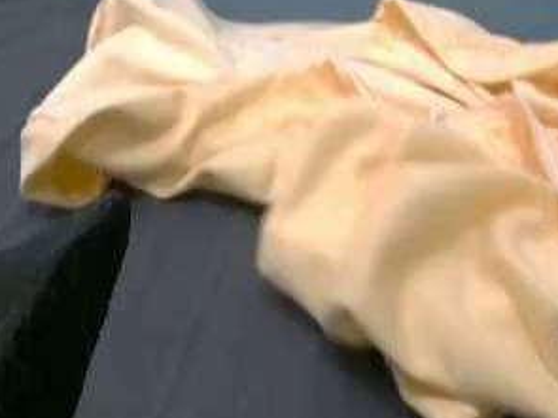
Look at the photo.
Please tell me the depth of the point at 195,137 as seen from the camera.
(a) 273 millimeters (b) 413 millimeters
b
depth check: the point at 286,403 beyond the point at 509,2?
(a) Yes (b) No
b
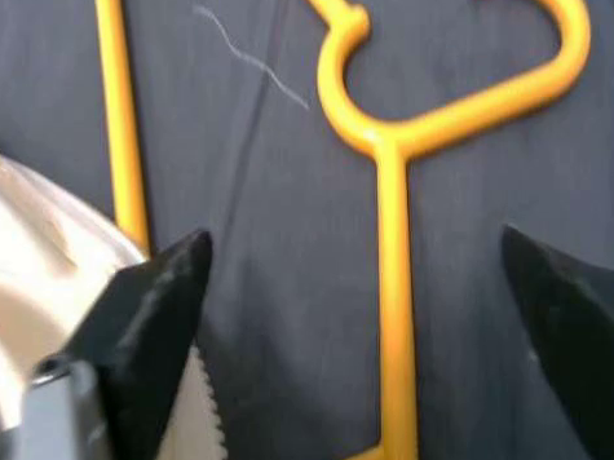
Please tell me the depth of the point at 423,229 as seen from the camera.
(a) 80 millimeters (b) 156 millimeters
b
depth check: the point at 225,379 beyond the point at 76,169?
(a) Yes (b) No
b
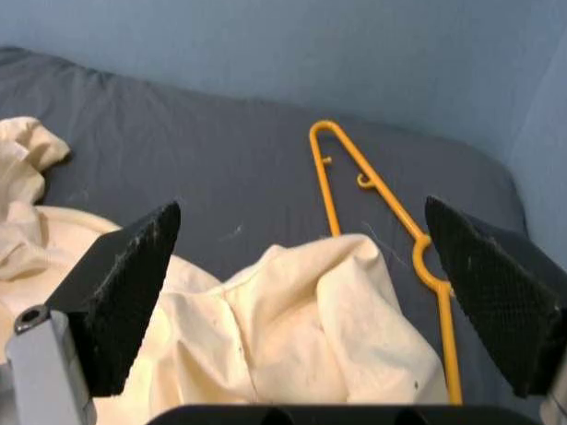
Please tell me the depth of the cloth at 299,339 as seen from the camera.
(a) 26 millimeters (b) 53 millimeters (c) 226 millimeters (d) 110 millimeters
c
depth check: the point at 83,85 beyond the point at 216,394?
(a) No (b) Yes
b
